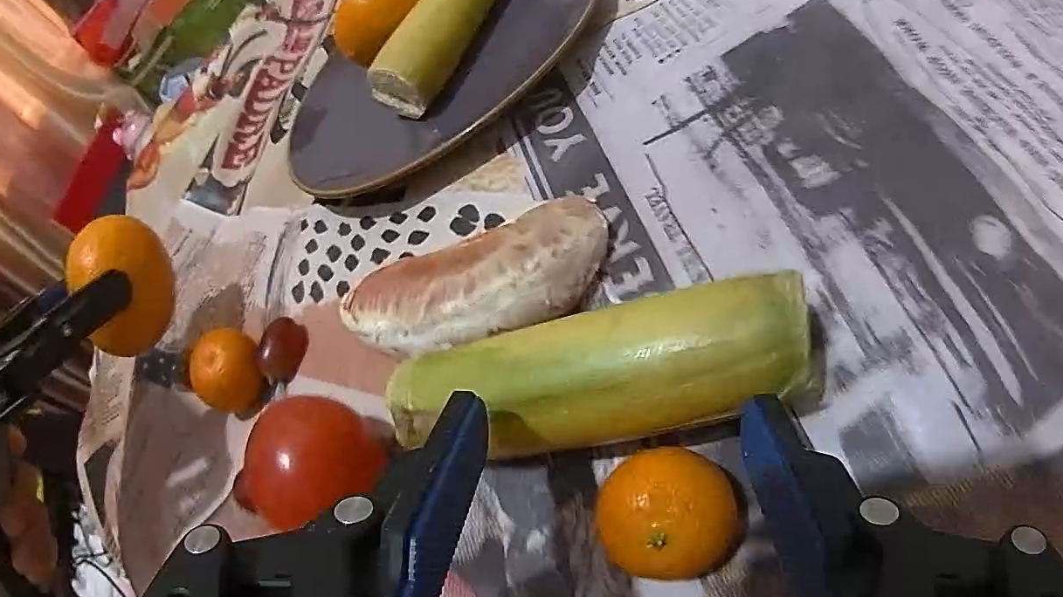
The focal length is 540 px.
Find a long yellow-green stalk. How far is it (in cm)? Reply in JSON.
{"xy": [655, 364], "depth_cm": 12.1}
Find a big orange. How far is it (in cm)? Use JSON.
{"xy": [665, 510], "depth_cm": 11.4}
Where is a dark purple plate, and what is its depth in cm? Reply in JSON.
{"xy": [349, 143], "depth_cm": 25.5}
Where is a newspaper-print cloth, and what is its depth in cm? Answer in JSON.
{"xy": [921, 99], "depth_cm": 16.0}
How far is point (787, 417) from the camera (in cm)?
10.4
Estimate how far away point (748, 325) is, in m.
0.118
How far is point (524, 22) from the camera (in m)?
0.246
